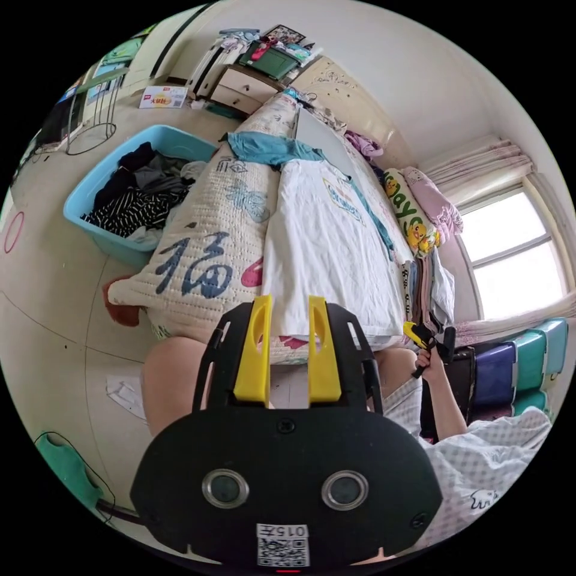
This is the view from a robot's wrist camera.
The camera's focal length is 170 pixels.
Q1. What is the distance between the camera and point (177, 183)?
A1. The distance between the lens and point (177, 183) is 48.8 centimeters.

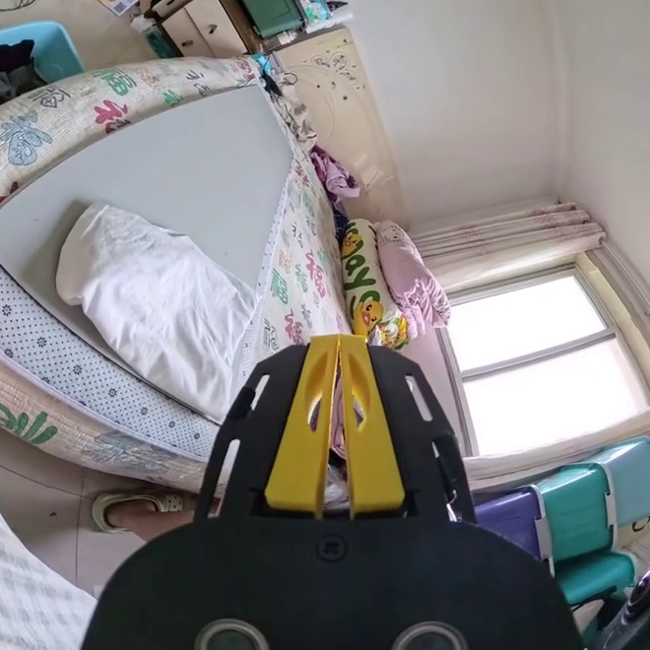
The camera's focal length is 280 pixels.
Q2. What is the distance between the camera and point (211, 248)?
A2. The distance between the lens and point (211, 248) is 55.4 centimeters.

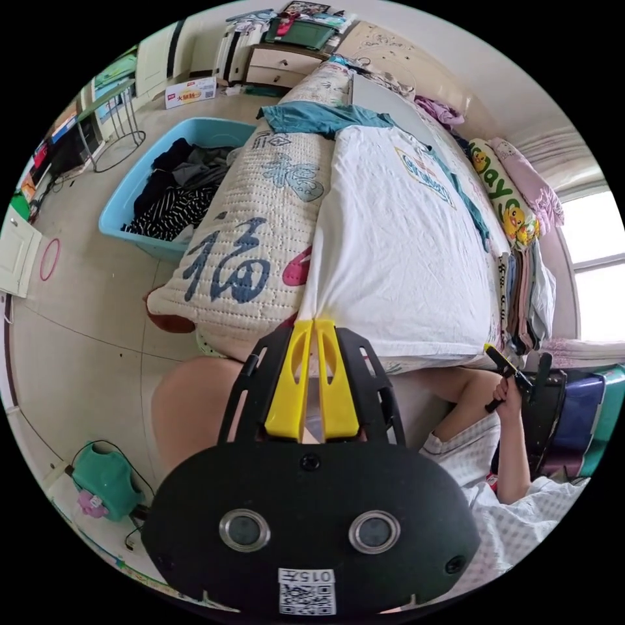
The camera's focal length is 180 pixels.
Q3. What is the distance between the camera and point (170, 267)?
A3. The distance between the lens and point (170, 267) is 55.0 centimeters.

